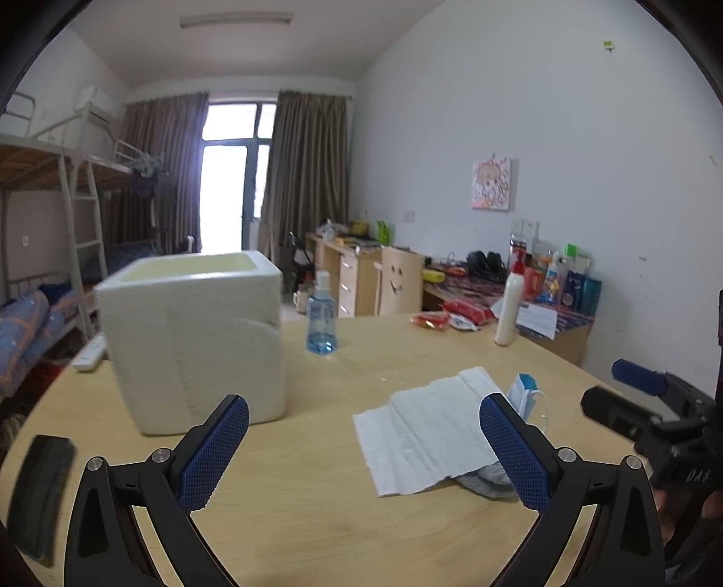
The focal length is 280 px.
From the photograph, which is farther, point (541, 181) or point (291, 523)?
point (541, 181)

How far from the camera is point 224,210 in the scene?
3.169 m

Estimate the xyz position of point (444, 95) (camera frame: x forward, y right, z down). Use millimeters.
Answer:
(1489, 586, -1580)

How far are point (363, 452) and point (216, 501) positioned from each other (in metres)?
0.146

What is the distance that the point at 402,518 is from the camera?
17.5cm

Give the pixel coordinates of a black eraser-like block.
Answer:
(43, 487)

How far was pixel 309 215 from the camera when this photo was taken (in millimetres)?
3442

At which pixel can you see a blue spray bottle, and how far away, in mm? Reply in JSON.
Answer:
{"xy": [322, 318], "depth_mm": 424}

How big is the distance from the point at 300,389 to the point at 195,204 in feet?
11.804

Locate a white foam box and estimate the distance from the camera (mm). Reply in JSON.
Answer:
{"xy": [194, 335], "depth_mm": 205}

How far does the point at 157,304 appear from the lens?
0.181 metres

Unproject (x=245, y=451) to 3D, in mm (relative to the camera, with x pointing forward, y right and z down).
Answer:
(227, -113, 131)

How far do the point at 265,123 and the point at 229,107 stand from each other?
0.600 m

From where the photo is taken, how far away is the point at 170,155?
96.11 inches

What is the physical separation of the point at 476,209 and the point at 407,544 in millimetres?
1633

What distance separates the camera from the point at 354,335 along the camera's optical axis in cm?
51.1

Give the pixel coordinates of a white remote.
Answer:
(90, 351)

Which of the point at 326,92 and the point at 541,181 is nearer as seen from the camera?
the point at 541,181

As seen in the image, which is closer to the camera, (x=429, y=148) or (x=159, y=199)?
(x=429, y=148)

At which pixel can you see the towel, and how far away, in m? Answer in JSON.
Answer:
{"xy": [430, 433], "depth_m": 0.244}

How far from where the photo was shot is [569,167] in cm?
83.6

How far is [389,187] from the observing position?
242.7 centimetres
